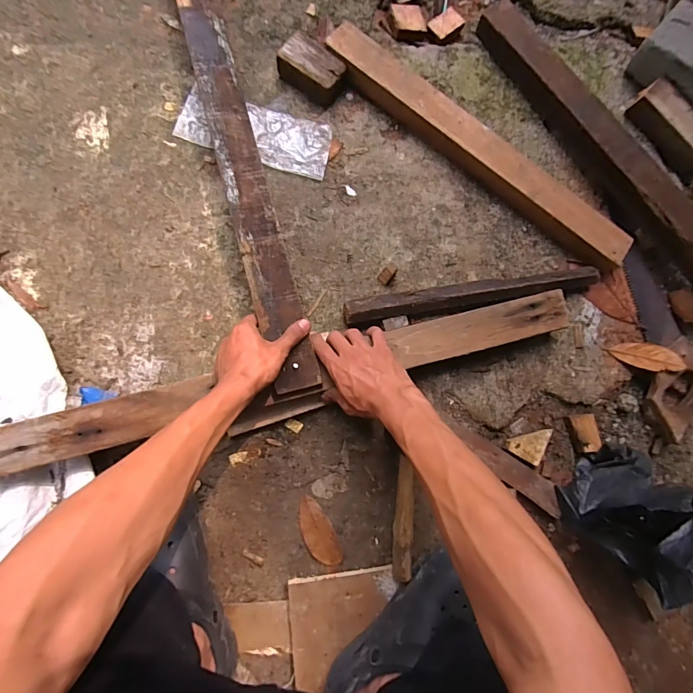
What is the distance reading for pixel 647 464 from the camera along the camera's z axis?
0.48 m

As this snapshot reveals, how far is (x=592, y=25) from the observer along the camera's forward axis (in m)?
0.71

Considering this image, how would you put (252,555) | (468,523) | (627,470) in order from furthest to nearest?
(252,555) → (627,470) → (468,523)

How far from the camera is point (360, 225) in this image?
0.62 m

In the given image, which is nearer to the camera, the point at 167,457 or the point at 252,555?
the point at 167,457

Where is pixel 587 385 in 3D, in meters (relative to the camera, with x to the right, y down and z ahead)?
(0.384, 0.062, 0.628)

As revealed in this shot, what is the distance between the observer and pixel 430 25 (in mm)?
690

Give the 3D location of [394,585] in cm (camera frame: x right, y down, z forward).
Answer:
(6.7, 33.8, 55.6)

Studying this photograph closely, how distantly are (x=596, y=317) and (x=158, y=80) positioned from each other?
791 millimetres

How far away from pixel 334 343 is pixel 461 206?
0.33 meters

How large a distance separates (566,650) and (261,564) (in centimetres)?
42.6

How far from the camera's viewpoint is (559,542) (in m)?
0.61

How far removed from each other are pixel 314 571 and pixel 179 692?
250 millimetres

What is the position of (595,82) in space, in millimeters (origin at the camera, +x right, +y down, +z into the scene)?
(435, -462, 689)

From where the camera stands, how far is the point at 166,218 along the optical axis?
59.2 cm

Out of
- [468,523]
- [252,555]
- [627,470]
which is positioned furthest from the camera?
[252,555]

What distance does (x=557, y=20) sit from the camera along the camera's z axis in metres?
0.72

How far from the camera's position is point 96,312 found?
56.6 centimetres

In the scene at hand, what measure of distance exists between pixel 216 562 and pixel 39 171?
622 mm

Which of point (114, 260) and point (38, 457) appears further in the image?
point (114, 260)

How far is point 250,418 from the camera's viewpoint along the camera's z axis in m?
0.55

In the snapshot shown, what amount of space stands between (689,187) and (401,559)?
774 millimetres

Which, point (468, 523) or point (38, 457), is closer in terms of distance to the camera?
point (468, 523)
